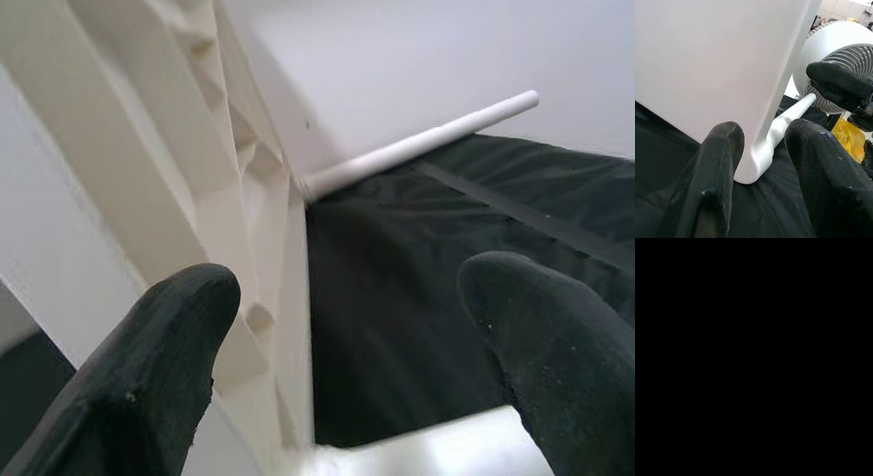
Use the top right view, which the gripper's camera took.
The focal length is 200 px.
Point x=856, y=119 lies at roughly 9.2 inches from the camera.
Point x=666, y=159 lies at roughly 9.3 inches from the camera.
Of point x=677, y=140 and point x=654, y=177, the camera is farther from point x=677, y=140.
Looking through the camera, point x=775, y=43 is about 7.0 inches away.
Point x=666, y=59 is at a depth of 8.9 inches.
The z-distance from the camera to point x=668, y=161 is 9.3 inches.
